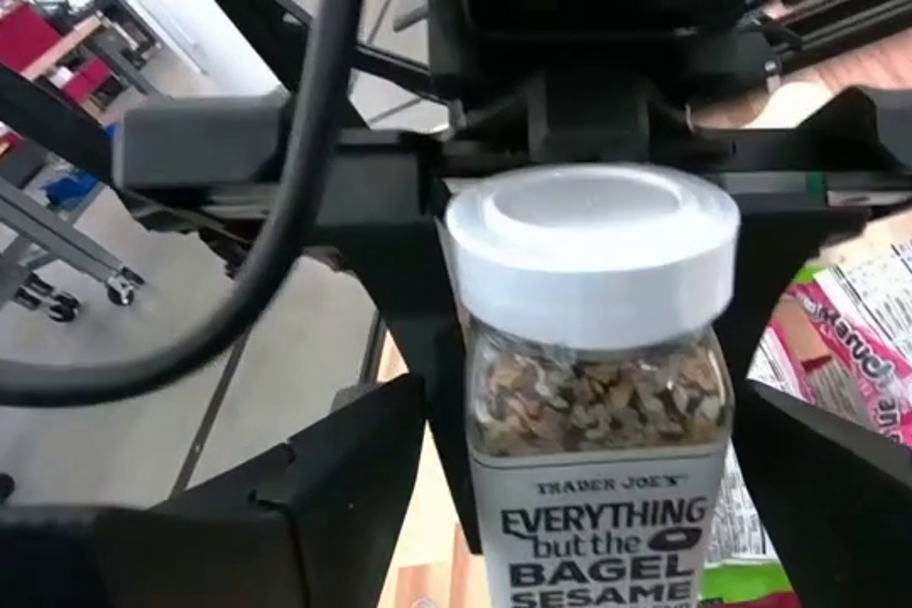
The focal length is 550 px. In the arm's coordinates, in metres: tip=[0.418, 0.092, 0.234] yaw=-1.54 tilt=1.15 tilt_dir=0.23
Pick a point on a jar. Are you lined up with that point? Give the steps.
Jar: pixel (591, 406)
Spot straight below the gripper: (583, 400)
Offset right in the image ≈ 0.008 m
Offset up in the image ≈ -0.017 m
Image right, in the arm's axes = (cos(yaw), sin(yaw)) = (cos(-1.54), sin(-1.54)) = (0.031, -1.000)
Image up, in the arm's axes = (-sin(yaw), cos(yaw)) = (1.000, 0.031)
Move = offset right × image right + offset up × image up = 0.008 × (0.031, -1.000) + (-0.017) × (1.000, 0.031) = (-0.017, -0.009) m
New position = tip + move = (0.418, 0.092) + (-0.017, -0.009) = (0.401, 0.083) m
Length of the move = √((-0.017)² + (-0.009)²) = 0.019 m
Lined up (within 0.02 m)? 0.019 < 0.02, so yes
